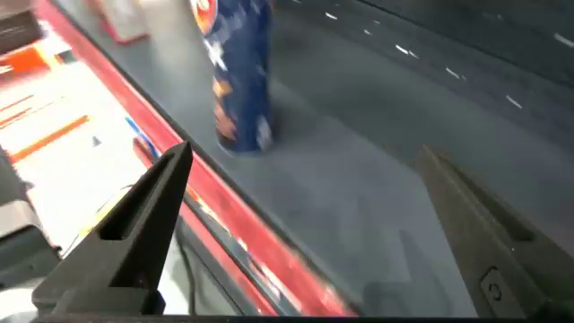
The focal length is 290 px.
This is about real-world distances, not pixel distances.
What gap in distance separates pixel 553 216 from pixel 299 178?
9.62 inches

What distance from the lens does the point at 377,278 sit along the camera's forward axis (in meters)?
0.239

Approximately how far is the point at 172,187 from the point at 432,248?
0.237 meters

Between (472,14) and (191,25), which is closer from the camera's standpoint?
(472,14)

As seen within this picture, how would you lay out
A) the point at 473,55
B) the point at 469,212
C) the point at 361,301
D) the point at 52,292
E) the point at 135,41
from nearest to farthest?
the point at 52,292 → the point at 469,212 → the point at 361,301 → the point at 473,55 → the point at 135,41

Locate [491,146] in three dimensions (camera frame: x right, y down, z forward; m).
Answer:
(0.235, -0.017, 0.334)

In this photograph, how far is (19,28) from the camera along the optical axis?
623 mm

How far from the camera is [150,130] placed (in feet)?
1.222

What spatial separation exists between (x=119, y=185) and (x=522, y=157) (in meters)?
1.541

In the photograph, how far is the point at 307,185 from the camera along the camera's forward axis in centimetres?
29.6

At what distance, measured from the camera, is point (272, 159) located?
1.037 feet

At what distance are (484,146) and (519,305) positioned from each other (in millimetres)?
319

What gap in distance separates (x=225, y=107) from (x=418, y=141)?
219 millimetres

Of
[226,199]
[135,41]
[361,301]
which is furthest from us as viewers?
[135,41]

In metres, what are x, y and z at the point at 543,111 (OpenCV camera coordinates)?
(0.309, -0.060, 0.350)

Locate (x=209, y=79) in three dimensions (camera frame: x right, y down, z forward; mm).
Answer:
(-105, -113, 401)

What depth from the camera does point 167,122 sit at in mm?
344

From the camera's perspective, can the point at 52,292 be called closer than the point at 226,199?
Yes

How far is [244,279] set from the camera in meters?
0.640

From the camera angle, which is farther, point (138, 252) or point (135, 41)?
point (135, 41)

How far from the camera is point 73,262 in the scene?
2.70 inches

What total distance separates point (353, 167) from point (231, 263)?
0.464 metres

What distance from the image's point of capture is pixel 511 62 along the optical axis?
34.3 cm
